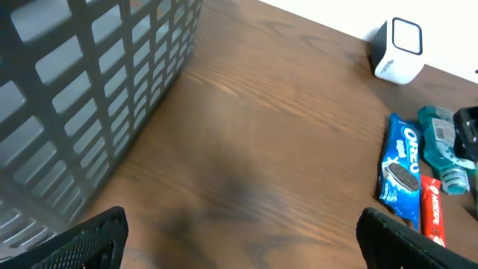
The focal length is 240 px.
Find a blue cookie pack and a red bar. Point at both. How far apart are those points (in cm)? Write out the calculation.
Blue cookie pack: pixel (399, 166), depth: about 35.9 cm
Red bar: pixel (432, 213), depth: about 33.3 cm
Difference in the image plane: about 6.9 cm
Depth difference = 35.9 - 33.3 = 2.6 cm
Straight-line distance = sqrt(difference in the image plane^2 + depth difference^2) = sqrt(6.9^2 + 2.6^2) = 7.4 cm
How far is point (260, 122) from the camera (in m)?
0.37
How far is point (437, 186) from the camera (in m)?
0.36
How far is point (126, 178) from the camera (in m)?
0.28
